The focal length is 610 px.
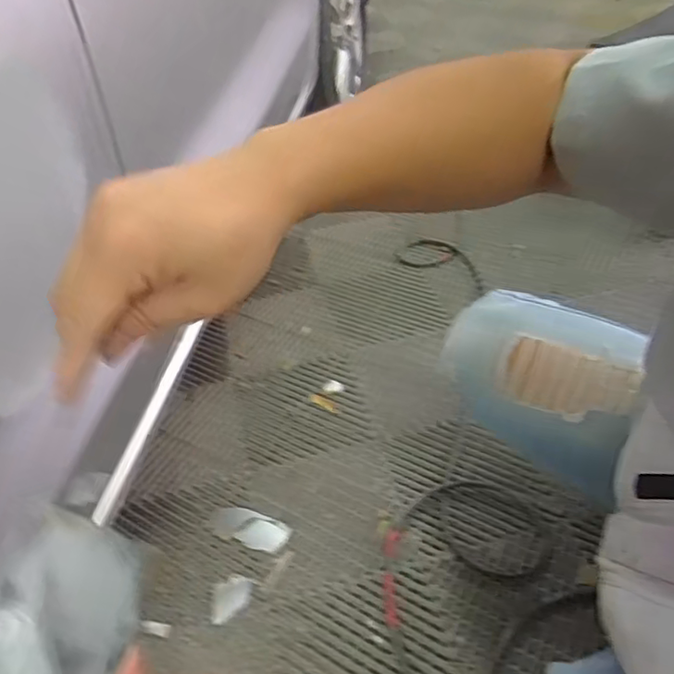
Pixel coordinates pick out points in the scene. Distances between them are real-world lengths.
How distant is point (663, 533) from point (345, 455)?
22.56 inches

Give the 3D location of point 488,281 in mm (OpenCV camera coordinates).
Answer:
(296, -108, 1183)

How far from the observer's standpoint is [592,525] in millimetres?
781

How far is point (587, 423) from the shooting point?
54.1 centimetres

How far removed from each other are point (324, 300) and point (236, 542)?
507mm

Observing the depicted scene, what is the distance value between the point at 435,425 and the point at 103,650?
717mm

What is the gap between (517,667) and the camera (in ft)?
2.23

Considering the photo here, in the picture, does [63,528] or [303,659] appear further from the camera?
[303,659]

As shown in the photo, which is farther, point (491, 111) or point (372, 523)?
point (372, 523)

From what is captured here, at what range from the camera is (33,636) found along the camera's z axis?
213mm

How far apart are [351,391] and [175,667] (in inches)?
18.50

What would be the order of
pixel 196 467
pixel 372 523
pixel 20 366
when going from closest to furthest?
pixel 20 366, pixel 372 523, pixel 196 467

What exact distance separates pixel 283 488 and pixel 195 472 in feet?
0.47

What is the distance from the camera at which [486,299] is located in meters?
0.62

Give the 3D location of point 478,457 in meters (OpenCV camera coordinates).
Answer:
(0.203, 0.174, 0.870)

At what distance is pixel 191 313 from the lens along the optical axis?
0.881ft

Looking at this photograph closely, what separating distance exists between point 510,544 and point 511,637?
0.377 ft

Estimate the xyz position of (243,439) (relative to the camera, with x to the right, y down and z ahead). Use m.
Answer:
(-0.148, 0.163, 0.962)

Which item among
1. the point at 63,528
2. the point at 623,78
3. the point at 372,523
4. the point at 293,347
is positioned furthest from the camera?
the point at 293,347

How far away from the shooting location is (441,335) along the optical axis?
1.07 m

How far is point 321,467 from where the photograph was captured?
2.960ft

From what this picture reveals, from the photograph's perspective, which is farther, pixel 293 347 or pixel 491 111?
pixel 293 347

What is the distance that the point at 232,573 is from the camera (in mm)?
801
